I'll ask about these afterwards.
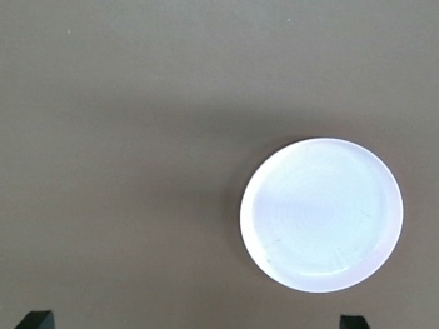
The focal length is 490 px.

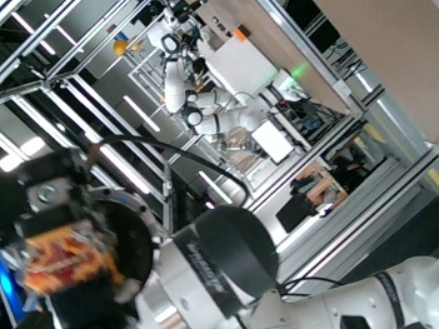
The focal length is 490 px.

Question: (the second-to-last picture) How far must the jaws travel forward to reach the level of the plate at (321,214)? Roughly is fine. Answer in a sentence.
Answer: Counting only the direction the gripper points, the plate at (321,214) is ahead of the jaw tips by 39 centimeters.

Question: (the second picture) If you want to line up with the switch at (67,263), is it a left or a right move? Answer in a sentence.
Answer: Compared with the jaws, the switch at (67,263) is off to the left.

